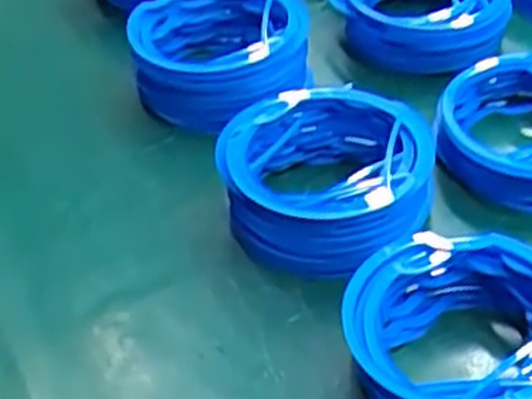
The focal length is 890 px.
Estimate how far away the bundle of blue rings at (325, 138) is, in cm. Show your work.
Edge pixels: (215, 163), (435, 163)
Real size ~ 10.6 cm
Apparent size = 435 - 215 = 220 px
Distance = focal length * real size / apparent size = 890 * 10.6 / 220 = 42.9 cm
